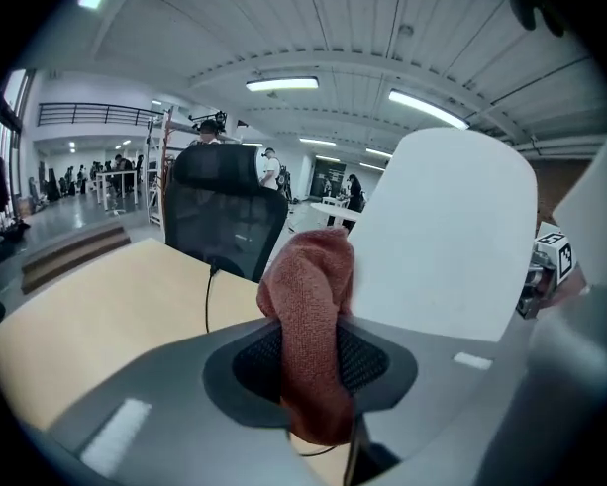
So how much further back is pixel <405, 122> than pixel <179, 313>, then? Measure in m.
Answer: 2.01 m
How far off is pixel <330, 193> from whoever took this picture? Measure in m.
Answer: 5.37 m
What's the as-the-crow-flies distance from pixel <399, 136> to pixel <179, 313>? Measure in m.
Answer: 4.66 m
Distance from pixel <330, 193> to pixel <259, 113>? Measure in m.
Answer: 3.54 m
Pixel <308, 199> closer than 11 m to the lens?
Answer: yes
